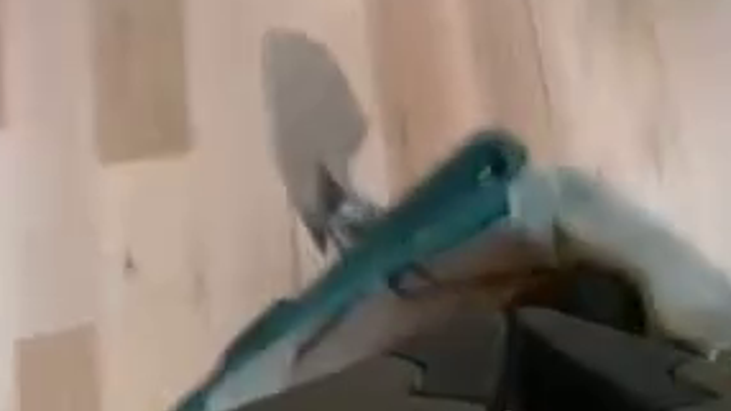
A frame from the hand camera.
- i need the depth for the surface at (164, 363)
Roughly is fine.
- roughly 0.37 meters
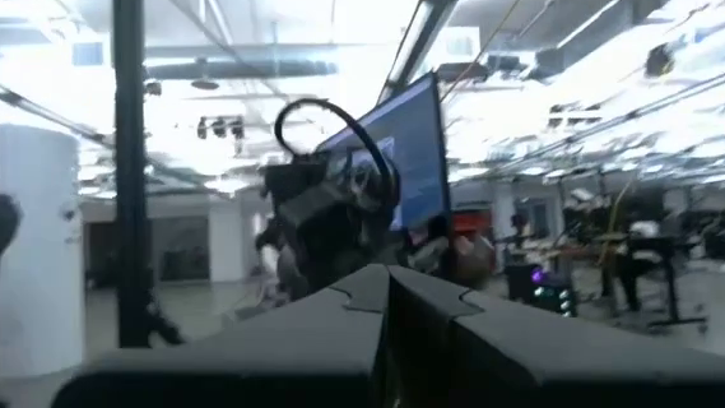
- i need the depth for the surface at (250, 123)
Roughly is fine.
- roughly 5.23 meters
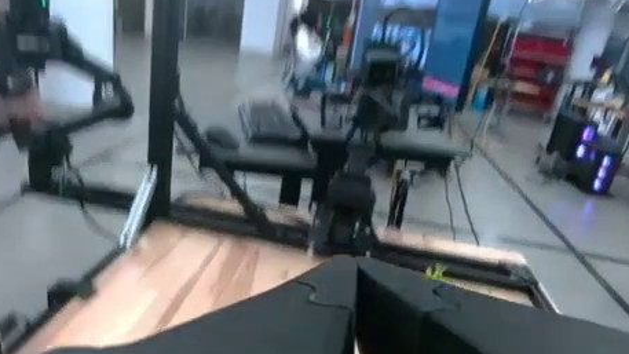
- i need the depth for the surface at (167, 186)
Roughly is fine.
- roughly 0.86 meters
